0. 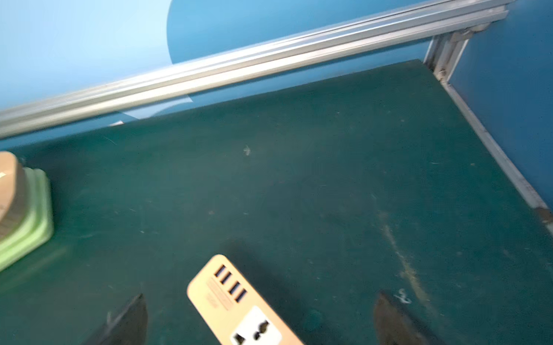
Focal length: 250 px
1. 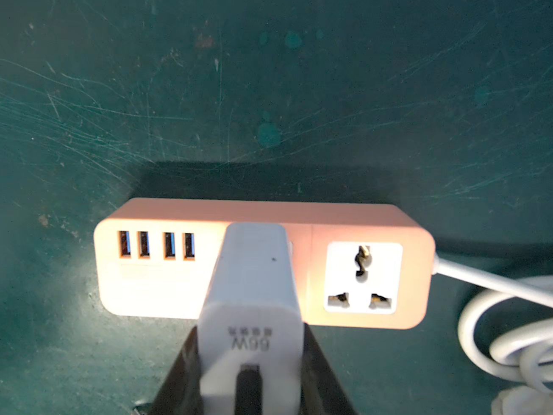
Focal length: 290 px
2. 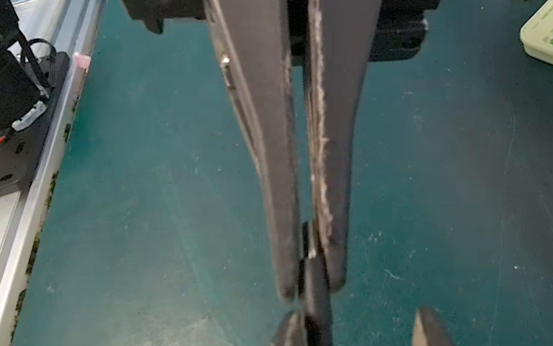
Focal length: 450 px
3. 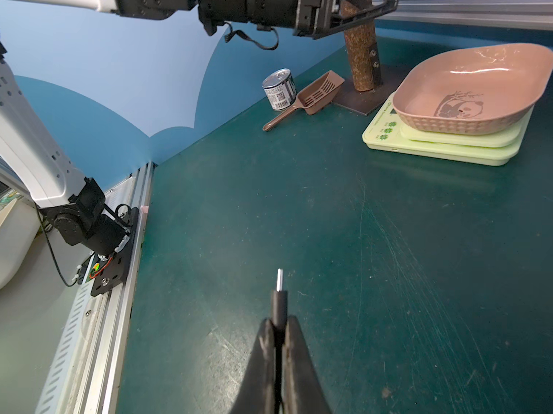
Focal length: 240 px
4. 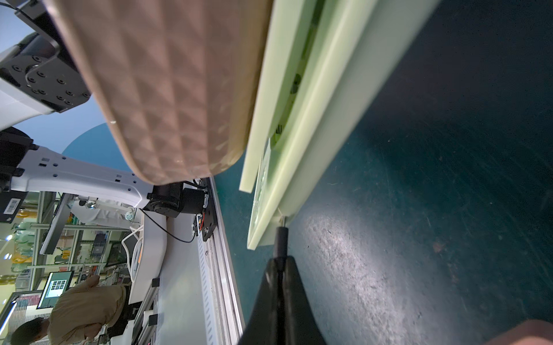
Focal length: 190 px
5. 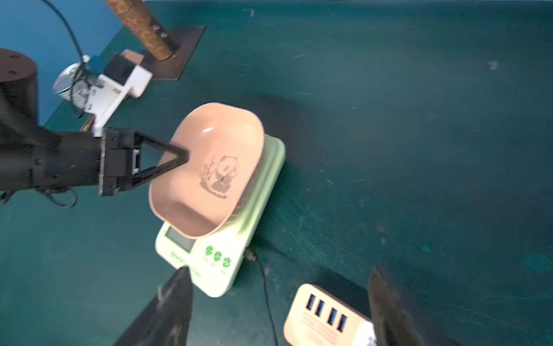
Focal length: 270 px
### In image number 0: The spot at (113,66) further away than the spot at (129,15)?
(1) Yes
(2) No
1

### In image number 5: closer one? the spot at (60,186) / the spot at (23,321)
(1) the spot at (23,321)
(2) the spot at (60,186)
2

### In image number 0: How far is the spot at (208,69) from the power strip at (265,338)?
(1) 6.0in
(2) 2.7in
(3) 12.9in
3

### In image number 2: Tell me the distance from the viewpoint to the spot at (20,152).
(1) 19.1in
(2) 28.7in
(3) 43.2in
1

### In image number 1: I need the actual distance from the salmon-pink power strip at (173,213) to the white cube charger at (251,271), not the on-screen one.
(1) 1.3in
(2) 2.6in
2

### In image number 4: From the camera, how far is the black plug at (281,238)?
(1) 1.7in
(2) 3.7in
2

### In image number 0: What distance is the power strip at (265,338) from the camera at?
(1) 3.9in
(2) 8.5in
2

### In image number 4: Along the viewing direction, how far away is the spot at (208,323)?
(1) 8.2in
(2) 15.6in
2

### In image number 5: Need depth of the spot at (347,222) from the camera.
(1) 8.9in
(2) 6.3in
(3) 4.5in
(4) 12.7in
4

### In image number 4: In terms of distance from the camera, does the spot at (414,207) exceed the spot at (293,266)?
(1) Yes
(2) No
1

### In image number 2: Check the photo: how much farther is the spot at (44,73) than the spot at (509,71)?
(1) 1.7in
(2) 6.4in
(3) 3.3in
2

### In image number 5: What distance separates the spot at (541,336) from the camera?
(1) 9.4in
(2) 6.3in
1

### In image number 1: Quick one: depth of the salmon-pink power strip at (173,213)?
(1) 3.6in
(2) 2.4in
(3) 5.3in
3

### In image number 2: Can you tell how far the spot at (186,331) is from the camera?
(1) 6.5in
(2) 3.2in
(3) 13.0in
3

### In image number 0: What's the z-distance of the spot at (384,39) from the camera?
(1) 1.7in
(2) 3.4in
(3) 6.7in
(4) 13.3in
4

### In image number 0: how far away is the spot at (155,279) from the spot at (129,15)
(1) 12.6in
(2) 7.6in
1

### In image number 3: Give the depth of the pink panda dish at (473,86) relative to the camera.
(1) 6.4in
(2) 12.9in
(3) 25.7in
2

